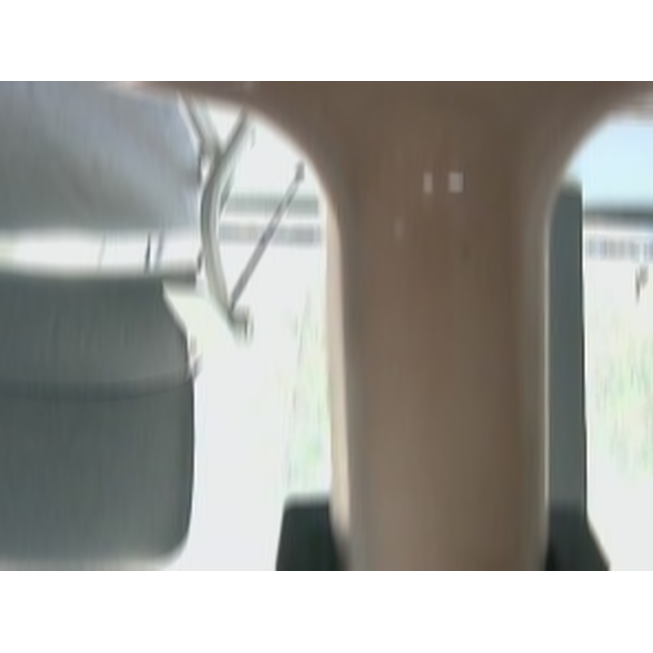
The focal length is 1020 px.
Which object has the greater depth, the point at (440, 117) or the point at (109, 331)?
The point at (109, 331)

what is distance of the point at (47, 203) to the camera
~1.38 m

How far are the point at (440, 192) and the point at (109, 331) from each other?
~1.31 m

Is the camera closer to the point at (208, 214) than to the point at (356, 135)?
No

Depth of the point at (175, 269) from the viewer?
~1.37 m

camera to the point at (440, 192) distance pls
~0.13 m

